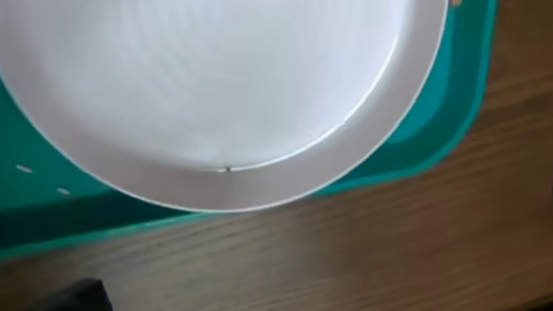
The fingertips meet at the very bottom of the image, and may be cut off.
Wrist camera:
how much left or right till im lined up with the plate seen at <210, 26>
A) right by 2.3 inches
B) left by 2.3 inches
B
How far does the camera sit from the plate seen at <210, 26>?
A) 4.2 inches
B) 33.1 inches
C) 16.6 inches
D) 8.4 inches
D
